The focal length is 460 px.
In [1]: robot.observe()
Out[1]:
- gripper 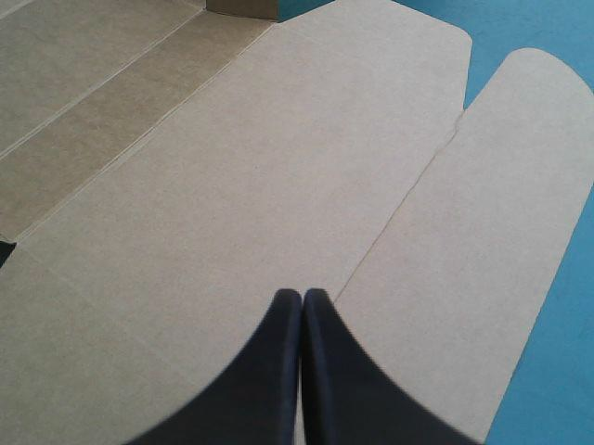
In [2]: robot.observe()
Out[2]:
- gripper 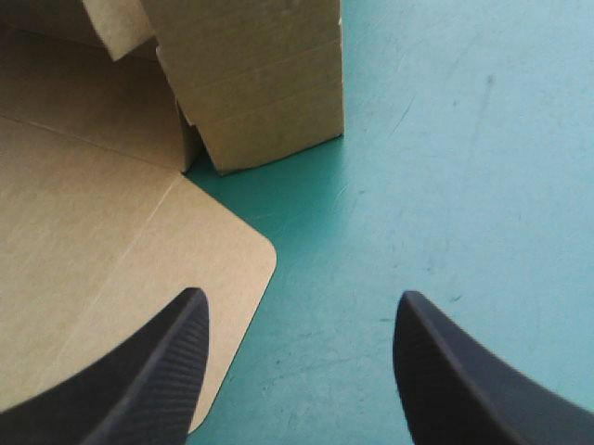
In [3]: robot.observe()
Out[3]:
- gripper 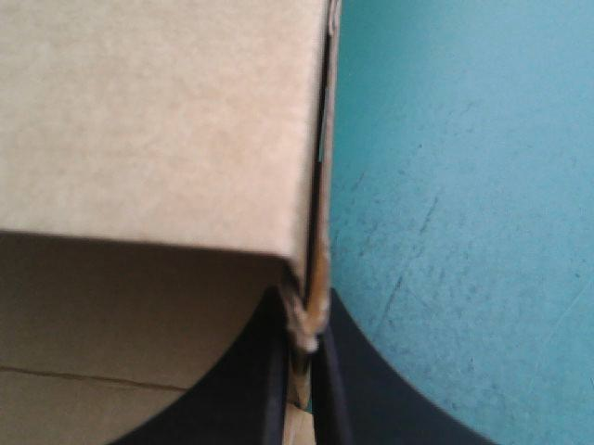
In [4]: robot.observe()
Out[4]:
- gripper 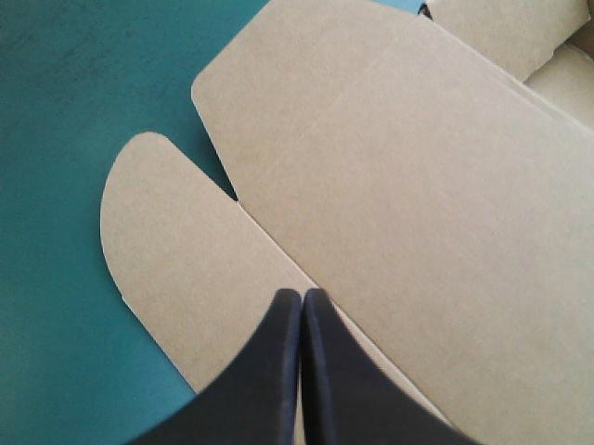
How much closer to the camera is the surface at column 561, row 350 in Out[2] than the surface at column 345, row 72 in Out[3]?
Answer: 63 millimetres
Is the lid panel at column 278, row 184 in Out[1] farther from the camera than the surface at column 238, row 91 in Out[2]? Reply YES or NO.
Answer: YES
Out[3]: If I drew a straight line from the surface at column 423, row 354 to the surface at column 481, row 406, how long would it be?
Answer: Approximately 33 millimetres
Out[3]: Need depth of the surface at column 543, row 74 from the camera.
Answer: Approximately 296 millimetres
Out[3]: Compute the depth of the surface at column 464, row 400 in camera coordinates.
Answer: Approximately 217 millimetres
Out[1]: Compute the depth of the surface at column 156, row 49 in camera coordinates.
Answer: Approximately 419 millimetres
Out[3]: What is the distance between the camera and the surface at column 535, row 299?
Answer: Approximately 234 millimetres
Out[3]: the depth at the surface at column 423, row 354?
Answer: Approximately 228 millimetres
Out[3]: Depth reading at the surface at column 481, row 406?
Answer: Approximately 215 millimetres
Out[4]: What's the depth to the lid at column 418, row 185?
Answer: Approximately 304 millimetres
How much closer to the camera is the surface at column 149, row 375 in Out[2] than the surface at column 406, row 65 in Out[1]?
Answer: 316 millimetres
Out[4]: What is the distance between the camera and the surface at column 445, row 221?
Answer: Approximately 296 millimetres
